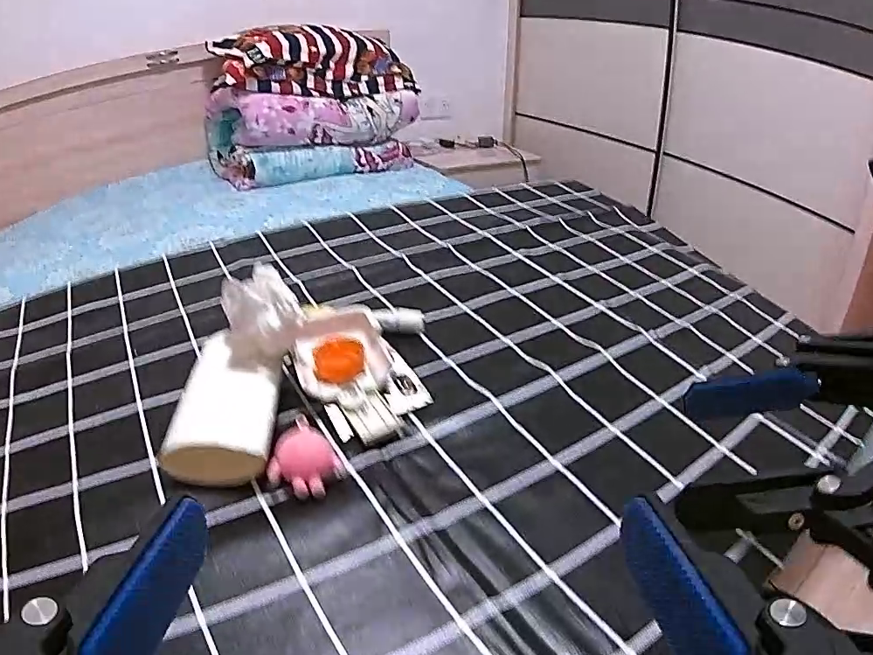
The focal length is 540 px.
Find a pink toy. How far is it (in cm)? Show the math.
Pixel: (305, 458)
Opposite edges: (277, 440), (323, 484)
Span in pixels = √((323 - 277)² + (484 - 440)²) = 64 px
True span ≈ 3.1 cm
Distance from the camera = focal length × true span / span in pixels = 540 × 3.1 / 64 = 26.2 cm
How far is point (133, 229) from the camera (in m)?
1.274
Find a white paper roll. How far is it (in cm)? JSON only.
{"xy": [223, 423], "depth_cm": 24.5}
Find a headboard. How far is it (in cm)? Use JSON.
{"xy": [14, 150], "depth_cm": 137.0}
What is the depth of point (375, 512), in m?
0.241
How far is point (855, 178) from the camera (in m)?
1.134
